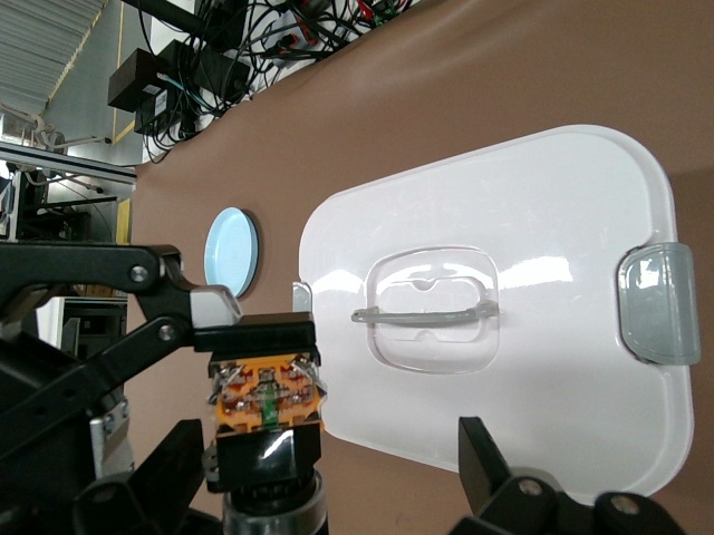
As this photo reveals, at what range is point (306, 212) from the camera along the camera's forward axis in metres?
0.704

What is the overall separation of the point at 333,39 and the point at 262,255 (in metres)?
0.380

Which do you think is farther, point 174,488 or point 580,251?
point 580,251

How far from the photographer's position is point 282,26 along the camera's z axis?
0.745m

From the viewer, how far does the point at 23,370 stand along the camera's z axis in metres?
0.147

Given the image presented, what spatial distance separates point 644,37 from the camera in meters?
0.383

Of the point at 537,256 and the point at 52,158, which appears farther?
the point at 52,158

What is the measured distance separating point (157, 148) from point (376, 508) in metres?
1.075

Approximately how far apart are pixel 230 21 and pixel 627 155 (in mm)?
907

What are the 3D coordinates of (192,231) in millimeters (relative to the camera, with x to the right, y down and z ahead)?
(-388, -88, 1001)

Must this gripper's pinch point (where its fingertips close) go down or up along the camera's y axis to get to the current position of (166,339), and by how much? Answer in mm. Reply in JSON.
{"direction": "up", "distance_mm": 34}

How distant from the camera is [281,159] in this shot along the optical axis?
76.4cm

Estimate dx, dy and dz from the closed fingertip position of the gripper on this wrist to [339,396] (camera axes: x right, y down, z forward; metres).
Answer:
(-0.008, 0.059, 0.239)

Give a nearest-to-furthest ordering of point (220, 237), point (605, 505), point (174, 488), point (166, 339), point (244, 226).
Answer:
point (605, 505) < point (174, 488) < point (166, 339) < point (244, 226) < point (220, 237)

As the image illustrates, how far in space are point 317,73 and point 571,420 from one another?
64.2cm

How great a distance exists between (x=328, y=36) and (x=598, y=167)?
56.1 cm

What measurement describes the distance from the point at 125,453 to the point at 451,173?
27.5 cm

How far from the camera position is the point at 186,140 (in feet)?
3.481

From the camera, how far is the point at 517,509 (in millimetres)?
95

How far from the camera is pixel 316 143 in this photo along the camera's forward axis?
697mm

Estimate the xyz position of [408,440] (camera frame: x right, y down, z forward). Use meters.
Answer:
(0.039, 0.138, 0.345)

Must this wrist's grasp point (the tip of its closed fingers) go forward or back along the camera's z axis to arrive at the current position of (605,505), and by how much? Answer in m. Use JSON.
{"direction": "back", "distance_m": 0.069}

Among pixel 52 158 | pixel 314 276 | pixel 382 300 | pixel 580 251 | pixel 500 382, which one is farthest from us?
pixel 52 158

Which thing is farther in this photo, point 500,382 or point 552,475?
point 500,382

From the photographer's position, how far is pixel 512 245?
0.966ft

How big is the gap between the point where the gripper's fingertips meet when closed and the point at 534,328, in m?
0.172

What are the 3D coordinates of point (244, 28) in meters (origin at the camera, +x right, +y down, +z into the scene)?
(-0.238, -0.500, 0.889)
